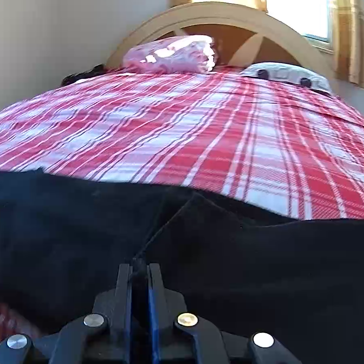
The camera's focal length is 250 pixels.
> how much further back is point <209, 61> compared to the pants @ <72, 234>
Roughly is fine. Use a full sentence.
How much farther point <209, 61> is than the pants @ <72, 234> from the camera: 120 cm.
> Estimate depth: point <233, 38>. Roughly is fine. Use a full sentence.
Seen from the camera, point <233, 38> lies at a depth of 156 cm.
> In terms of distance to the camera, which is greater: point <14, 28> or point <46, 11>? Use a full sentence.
Checking point <14, 28> against point <46, 11>, the farther from the camera turns out to be point <46, 11>.
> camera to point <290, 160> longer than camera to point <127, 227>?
Yes.
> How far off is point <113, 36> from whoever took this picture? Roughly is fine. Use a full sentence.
Point <113, 36> appears at a camera distance of 177 cm.
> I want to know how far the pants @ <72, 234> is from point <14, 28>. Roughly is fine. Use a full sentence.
The straight-line distance between the pants @ <72, 234> and point <14, 28> is 201 cm.
